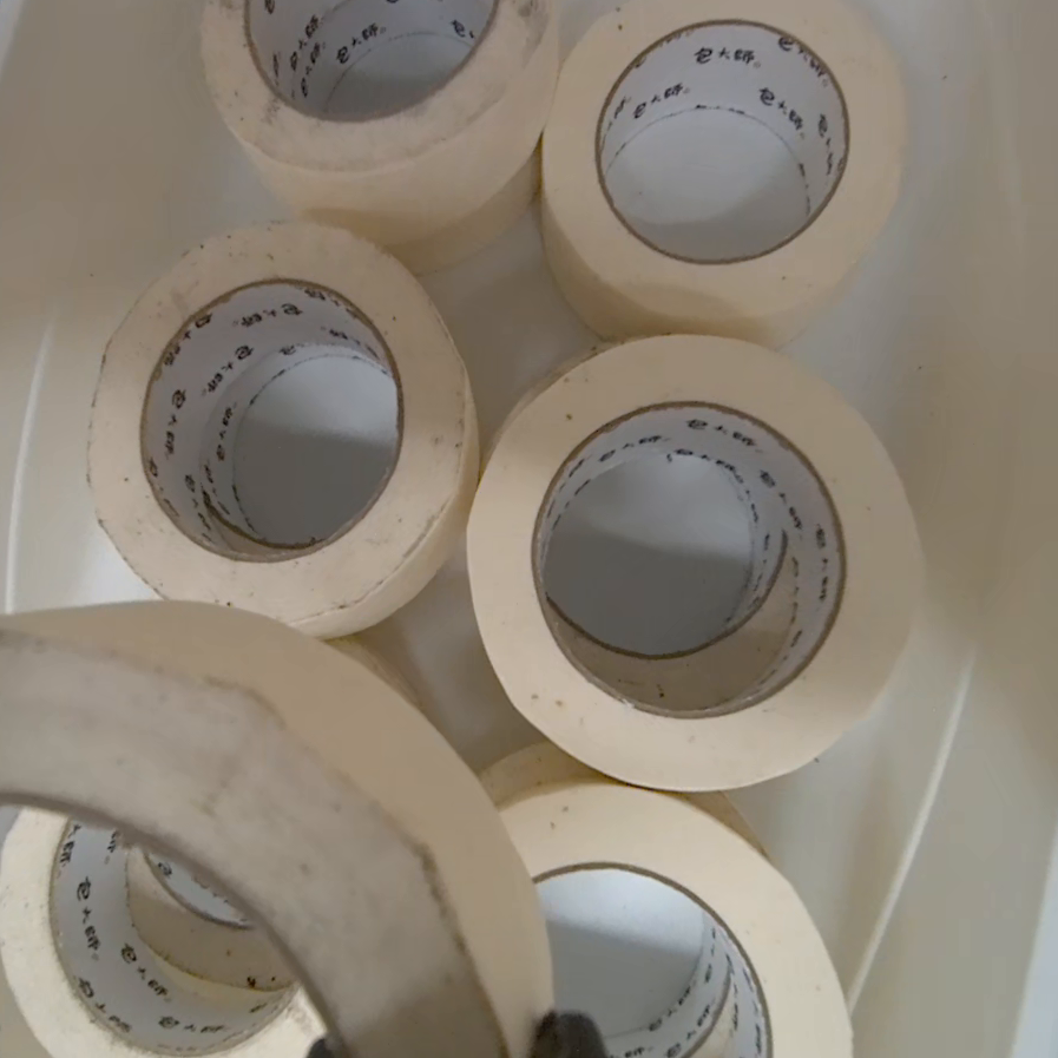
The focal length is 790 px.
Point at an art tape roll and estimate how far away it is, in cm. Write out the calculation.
Pixel: (728, 43)
Opposite edges: (542, 147), (902, 160)
Apparent size = sqrt((902 - 542)^2 + (160 - 147)^2) = 360 px
True size ≈ 11.6 cm
Depth = focal length * true size / apparent size = 790 * 11.6 / 360 = 25.5 cm
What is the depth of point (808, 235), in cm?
25.8
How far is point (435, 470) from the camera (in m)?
0.226
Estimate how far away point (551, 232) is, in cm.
27.8
